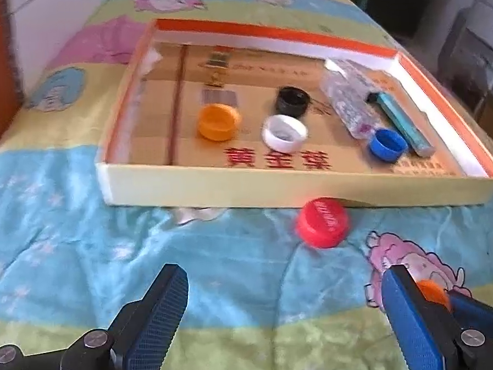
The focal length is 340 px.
Q1. As the camera sees it, how much left or right, up or down, and forward or back does the orange-rimmed box at (x=142, y=134) need to travel to get to the red cap at (x=322, y=224)? In millimetres, please. Count right and down and forward as positive.
A1. (124, 58, -30)

Q2. Based on the photo, is the red cap at (x=322, y=224) too wide to grip with fingers that open to 10 millimeters?
A2. Yep

